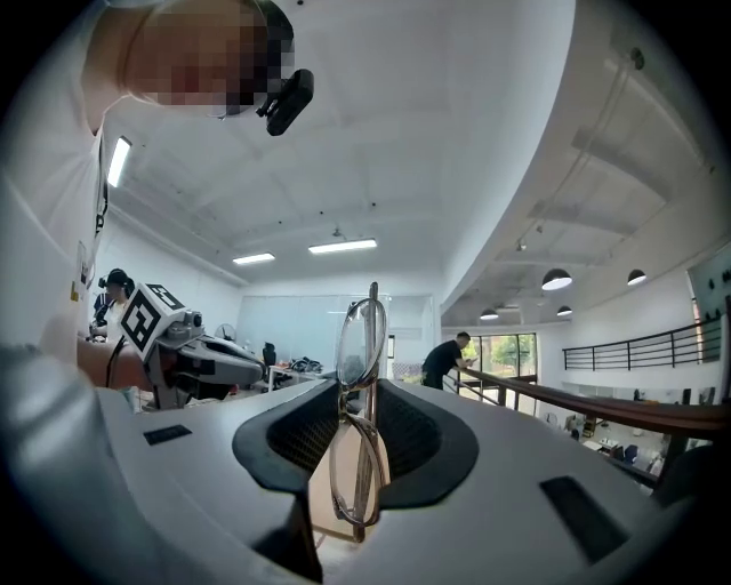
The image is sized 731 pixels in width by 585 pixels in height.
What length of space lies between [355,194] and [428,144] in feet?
4.811

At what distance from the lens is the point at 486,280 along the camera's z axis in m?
5.250

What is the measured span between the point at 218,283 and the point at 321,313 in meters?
3.200

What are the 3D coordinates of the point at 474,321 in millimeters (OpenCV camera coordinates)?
(4269, 1061, 5944)

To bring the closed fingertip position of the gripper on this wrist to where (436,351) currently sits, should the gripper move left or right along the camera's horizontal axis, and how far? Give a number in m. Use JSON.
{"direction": "right", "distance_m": 1.102}

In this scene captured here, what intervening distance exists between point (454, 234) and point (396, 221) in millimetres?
1203

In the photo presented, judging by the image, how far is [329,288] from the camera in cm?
415.0

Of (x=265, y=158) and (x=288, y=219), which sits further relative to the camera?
(x=288, y=219)

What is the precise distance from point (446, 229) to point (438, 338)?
2157mm

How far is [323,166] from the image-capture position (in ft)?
7.632

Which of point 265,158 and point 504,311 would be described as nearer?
point 265,158

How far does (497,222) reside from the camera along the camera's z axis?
3.691ft

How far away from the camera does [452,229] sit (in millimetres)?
2508

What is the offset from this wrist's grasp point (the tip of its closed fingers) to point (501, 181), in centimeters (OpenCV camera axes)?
(104.1, -89.8, 84.3)

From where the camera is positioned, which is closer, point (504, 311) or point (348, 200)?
point (348, 200)

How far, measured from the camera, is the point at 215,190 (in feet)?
8.433

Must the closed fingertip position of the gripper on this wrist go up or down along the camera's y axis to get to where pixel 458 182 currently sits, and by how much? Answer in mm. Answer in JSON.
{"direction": "up", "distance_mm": 1559}

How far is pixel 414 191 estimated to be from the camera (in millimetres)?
2653

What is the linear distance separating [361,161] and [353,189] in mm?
550

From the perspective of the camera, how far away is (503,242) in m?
1.325

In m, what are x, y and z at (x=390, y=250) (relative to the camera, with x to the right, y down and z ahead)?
(0.644, -1.050, 4.090)

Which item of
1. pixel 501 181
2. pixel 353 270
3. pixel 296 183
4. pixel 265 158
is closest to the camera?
pixel 501 181

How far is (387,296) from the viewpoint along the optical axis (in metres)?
3.789

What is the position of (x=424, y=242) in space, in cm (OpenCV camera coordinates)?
(141.0, -119.0, 379.7)

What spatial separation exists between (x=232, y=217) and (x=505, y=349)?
10458mm

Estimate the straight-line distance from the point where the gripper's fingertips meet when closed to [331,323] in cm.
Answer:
384.0

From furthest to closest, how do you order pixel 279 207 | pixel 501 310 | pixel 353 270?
pixel 501 310, pixel 353 270, pixel 279 207
